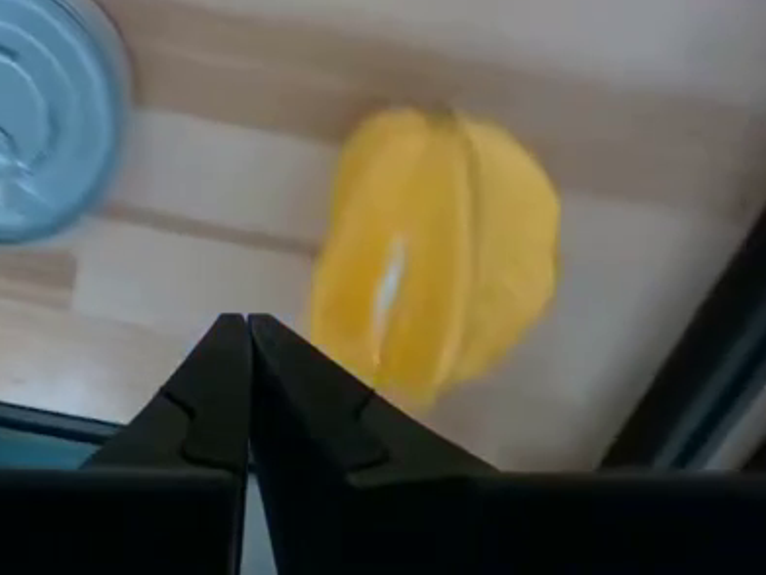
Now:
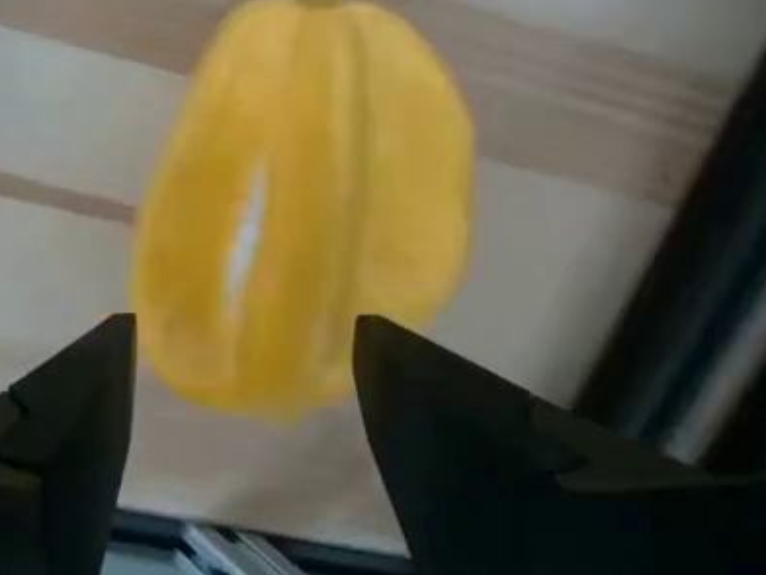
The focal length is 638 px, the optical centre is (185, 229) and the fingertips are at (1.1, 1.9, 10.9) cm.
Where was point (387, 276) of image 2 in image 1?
[494, 308]
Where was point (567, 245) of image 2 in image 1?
[651, 259]
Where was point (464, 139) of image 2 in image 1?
[553, 215]
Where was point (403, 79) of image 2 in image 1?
[514, 181]
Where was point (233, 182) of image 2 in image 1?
[381, 247]
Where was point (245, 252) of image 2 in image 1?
[389, 292]
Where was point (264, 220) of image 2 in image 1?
[403, 274]
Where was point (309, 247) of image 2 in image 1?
[435, 296]
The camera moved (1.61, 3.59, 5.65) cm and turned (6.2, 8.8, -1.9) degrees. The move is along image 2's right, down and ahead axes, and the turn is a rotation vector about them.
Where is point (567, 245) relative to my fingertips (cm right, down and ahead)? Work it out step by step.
Same point in image 1: (651, 259)
Lens distortion: small
With the camera's turn undone = (651, 259) rotated by (-6.2, -8.8, 1.9) degrees = (517, 336)
Disparity in y = 336 - 245 = 91 px
Pixels from centre = 336 - 229 = 107 px
Depth = (focal length * move down - pixels from centre * move ahead) / disparity = (638 * 3.59 - 107 * 5.65) / 91 = (2290.42 - 604.55) / 91 = 1685.87 / 91 = 18.5 cm
Right of the camera = (x - centre x) * depth / focal length = (567 - 185) * 18.5 / 638 = 11.1 cm
Down from the camera = (y - centre y) * depth / focal length = (245 - 229) * 18.5 / 638 = 0.5 cm
From the fingertips = (right, down, depth) - fingertips = (11.1, 0.5, 18.5) - (1.1, 1.9, 10.9) = (10.0, -1.4, 7.6) cm
Is that point where the fingertips would close? no
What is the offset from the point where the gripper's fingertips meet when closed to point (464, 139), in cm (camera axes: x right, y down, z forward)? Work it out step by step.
Same point in image 1: (553, 215)
Lens distortion: small
With the camera's turn undone = (553, 215) rotated by (-6.2, -8.8, 1.9) degrees = (432, 293)
Disparity in y = 293 - 139 = 154 px
Pixels from centre = 293 - 229 = 64 px
Depth = (focal length * move down - pixels from centre * move ahead) / disparity = (638 * 3.59 - 64 * 5.65) / 154 = (2290.42 - 361.6) / 154 = 1928.82 / 154 = 12.5 cm
Right of the camera = (x - centre x) * depth / focal length = (464 - 185) * 12.5 / 638 = 5.5 cm
Down from the camera = (y - centre y) * depth / focal length = (139 - 229) * 12.5 / 638 = -1.8 cm
From the fingertips = (right, down, depth) - fingertips = (5.5, -1.8, 12.5) - (1.1, 1.9, 10.9) = (4.4, -3.7, 1.6) cm
Is that point where the fingertips would close? no
